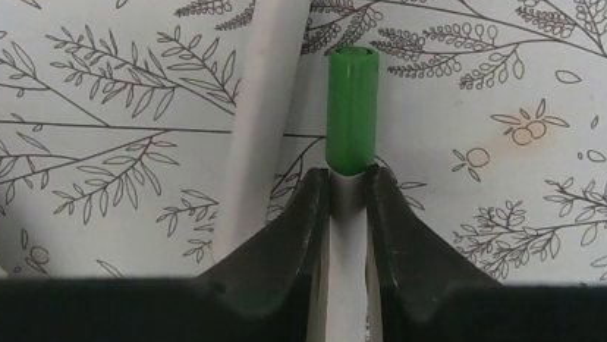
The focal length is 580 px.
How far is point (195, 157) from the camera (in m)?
0.157
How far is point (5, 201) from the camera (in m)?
0.165
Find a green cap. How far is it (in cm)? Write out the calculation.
Location: (352, 65)
Edge pixels: (348, 175), (355, 48)
Apparent size = √((355 − 348)² + (175 − 48)²) = 127 px
Physical size ≈ 3.2 cm
Depth = focal length × physical size ÷ apparent size = 580 × 3.2 ÷ 127 = 14.6 cm
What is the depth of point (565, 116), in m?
0.147
